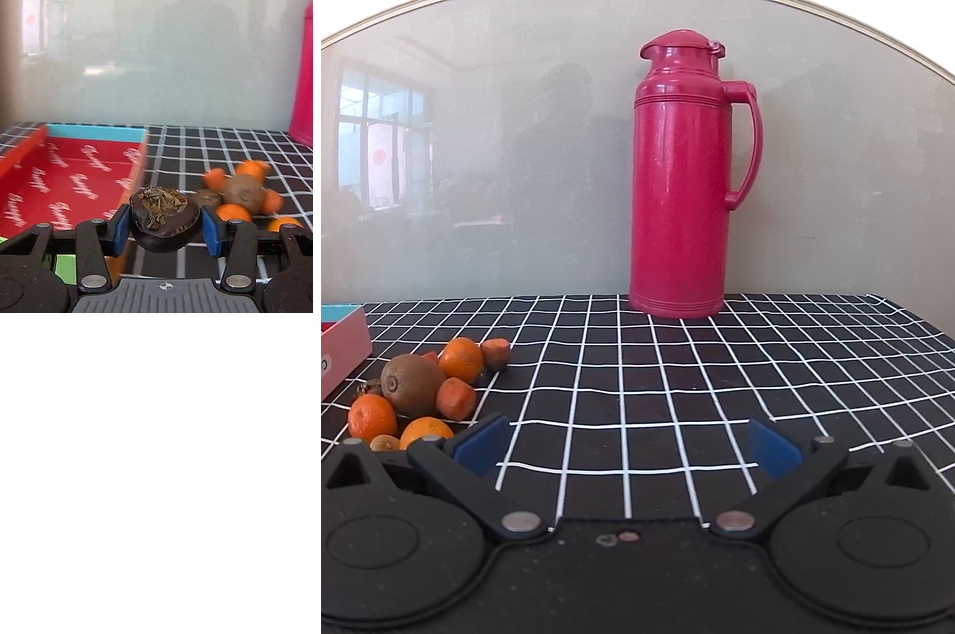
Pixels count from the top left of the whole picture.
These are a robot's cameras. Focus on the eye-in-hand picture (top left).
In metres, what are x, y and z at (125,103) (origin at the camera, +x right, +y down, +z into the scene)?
(-0.072, -0.120, 0.548)

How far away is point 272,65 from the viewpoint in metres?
0.48

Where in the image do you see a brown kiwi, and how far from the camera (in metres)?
(244, 195), 0.230 metres

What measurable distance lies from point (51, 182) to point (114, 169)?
91 millimetres

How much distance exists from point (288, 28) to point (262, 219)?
0.43 meters

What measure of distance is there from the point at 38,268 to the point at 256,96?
0.55 m

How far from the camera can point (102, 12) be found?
18.22 inches

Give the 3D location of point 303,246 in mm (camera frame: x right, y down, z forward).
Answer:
(57, 35, 79)

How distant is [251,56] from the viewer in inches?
18.71

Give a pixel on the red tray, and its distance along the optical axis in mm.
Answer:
[61,184], 305 mm

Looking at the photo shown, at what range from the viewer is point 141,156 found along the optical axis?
27.5 centimetres

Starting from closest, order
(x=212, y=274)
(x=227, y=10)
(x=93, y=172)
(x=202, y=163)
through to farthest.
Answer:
(x=212, y=274)
(x=93, y=172)
(x=202, y=163)
(x=227, y=10)

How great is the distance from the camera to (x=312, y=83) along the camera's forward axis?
0.40 metres

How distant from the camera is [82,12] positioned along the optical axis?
464 millimetres

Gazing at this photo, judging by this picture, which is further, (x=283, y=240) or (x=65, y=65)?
(x=65, y=65)

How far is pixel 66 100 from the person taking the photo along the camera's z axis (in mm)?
556

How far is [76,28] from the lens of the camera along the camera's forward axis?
1.576 ft

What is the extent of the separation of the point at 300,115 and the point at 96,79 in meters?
0.45

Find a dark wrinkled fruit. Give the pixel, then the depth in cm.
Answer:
(163, 225), 12.3 cm

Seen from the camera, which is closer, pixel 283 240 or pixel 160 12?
pixel 283 240
